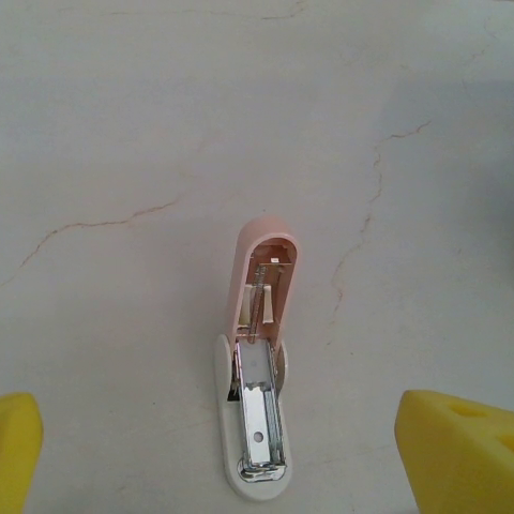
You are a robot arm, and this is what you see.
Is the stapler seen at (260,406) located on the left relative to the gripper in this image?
Nope.
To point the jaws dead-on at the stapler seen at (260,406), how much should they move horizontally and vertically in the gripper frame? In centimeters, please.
right 1.8, down 6.0
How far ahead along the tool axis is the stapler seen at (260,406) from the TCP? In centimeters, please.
6.2
